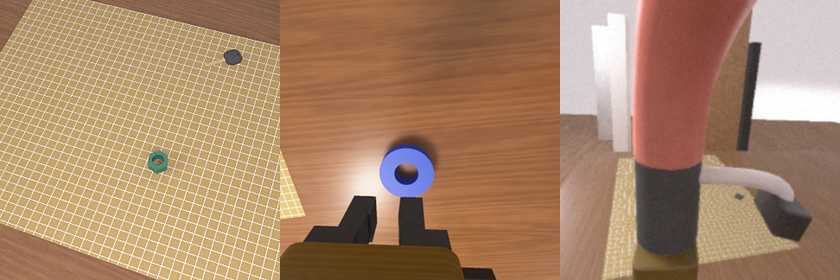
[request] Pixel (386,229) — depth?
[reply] That's 28 cm.
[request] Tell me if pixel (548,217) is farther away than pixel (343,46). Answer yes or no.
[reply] yes
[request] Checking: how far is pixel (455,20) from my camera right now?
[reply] Its depth is about 21 cm.
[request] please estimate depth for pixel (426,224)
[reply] 28 cm.
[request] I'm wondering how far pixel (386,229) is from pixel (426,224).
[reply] It comes to 6 cm.
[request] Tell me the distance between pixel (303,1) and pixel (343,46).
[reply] My estimate is 6 cm.
